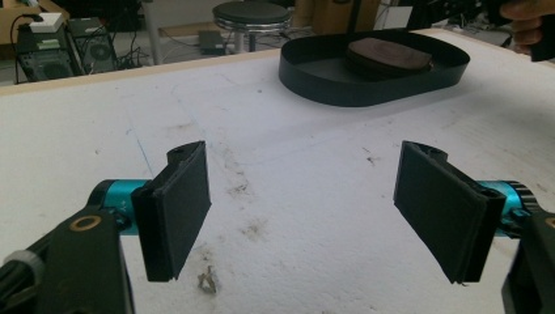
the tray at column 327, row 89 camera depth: 12.4 in
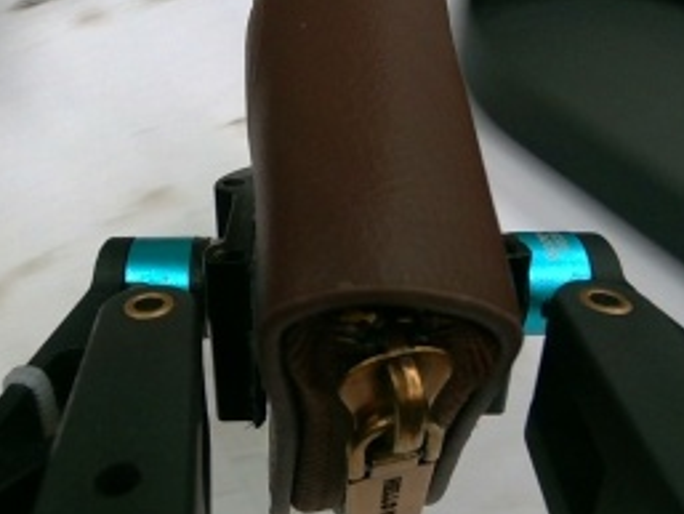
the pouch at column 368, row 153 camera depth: 3.0 in
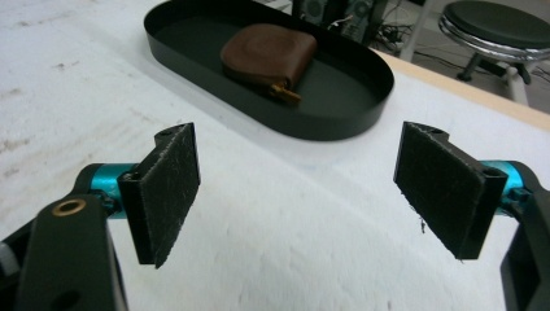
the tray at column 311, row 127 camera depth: 9.3 in
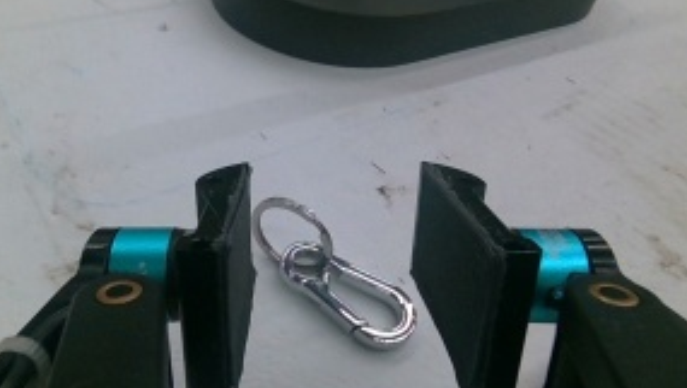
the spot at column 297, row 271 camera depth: 7.1 in
